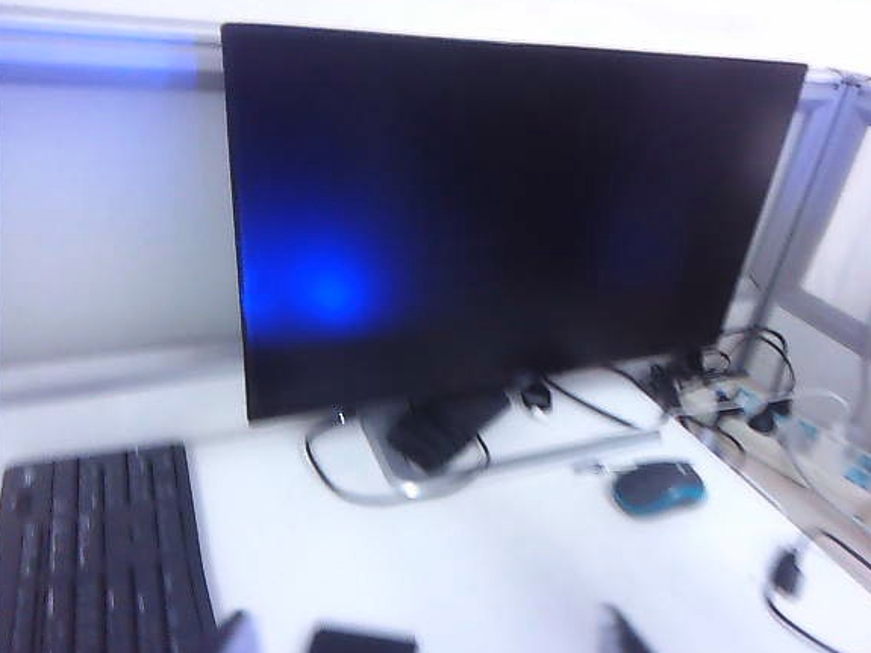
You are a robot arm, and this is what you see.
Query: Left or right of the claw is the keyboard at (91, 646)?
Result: Left.
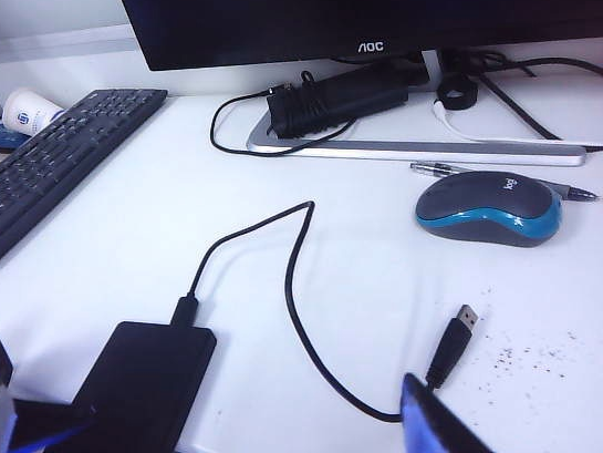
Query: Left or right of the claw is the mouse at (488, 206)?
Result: Right.
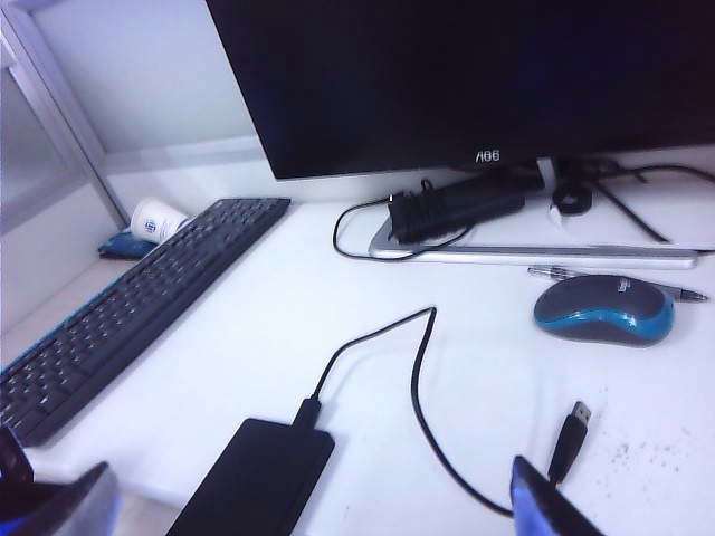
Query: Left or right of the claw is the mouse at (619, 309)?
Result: Right.
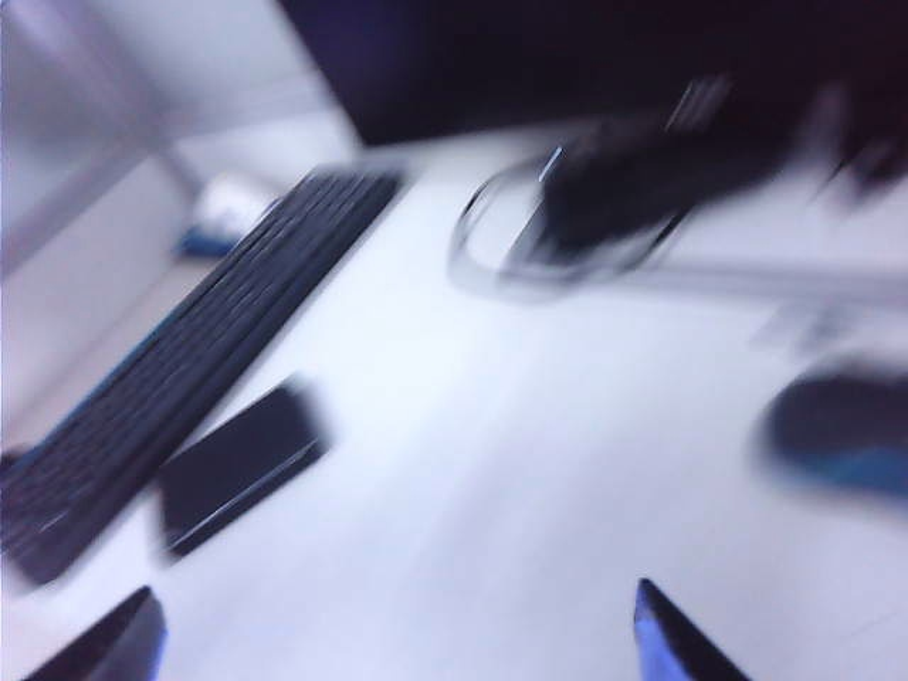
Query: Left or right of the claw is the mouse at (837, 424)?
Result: Right.
